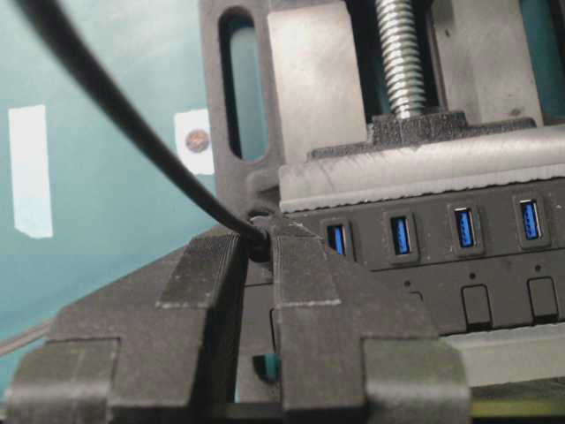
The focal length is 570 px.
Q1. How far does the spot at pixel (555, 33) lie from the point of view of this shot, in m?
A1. 0.245 m

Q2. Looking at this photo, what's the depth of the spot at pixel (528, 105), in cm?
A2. 21.4 cm

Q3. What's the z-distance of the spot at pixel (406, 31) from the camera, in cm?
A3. 20.9 cm

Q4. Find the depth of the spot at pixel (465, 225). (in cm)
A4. 18.6 cm

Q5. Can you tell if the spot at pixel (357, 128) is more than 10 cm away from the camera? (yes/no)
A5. yes

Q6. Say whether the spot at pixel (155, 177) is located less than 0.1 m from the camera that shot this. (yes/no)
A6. no

